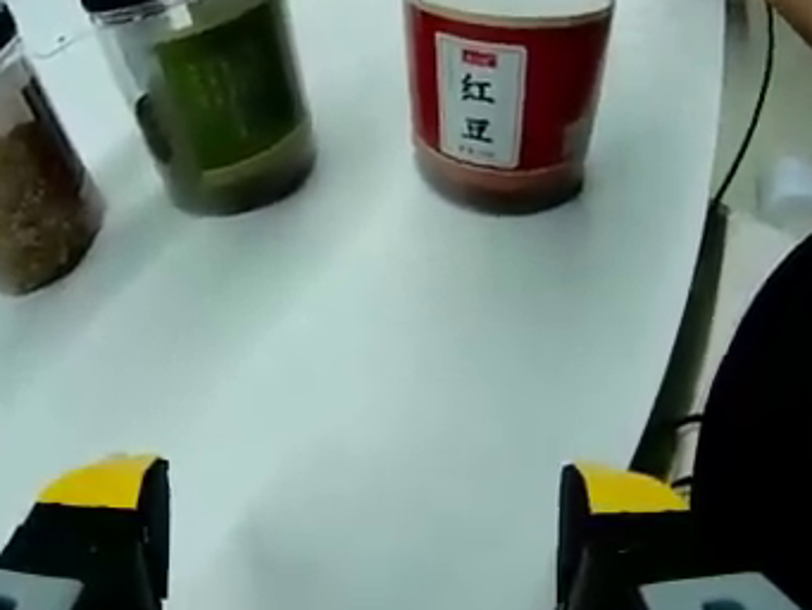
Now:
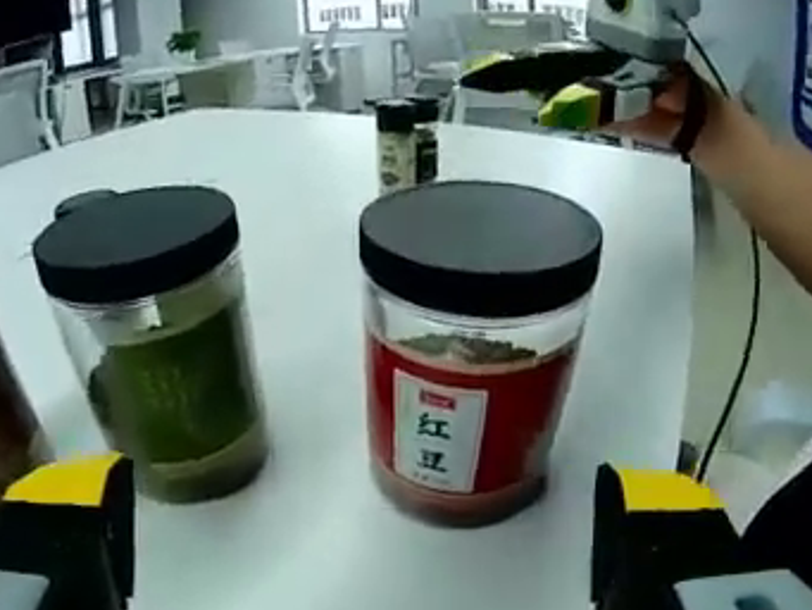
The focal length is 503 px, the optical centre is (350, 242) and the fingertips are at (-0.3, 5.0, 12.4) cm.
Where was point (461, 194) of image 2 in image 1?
out of view
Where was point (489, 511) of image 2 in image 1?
[535, 197]
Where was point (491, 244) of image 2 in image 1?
out of view
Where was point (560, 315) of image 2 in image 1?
out of view
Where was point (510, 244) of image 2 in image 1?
out of view
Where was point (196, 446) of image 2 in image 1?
[245, 147]
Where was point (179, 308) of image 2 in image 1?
[220, 2]
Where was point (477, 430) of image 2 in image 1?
[519, 91]
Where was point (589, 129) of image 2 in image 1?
out of view
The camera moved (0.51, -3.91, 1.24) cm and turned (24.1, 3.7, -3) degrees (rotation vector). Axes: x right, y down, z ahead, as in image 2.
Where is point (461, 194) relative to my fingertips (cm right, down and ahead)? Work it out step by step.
In image 1: out of view, so can't triangulate
Depth by eye ≈ 18.5 cm
Right of the camera = (x − centre x) × depth / focal length = (461 − 350) × 18.5 / 503 = 4.1 cm
Down from the camera = (y − centre y) × depth / focal length = (194 − 242) × 18.5 / 503 = -1.8 cm
From the fingertips = (right, down, depth) − fingertips = (4.1, -1.8, 18.5) − (-0.3, 5.0, 12.4) = (4.4, -6.8, 6.1) cm
Between the fingers? no
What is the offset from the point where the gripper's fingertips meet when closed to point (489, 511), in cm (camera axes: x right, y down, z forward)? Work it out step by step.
In image 1: (535, 197)
Lens distortion: too large to triangulate
Depth by eye ≈ 17.3 cm
Right of the camera ≈ 5.5 cm
Down from the camera ≈ 10.6 cm
From the fingertips = (right, down, depth) − fingertips = (5.5, 10.6, 17.3) − (-0.3, 5.0, 12.4) = (5.8, 5.6, 4.9) cm
Between the fingers? no
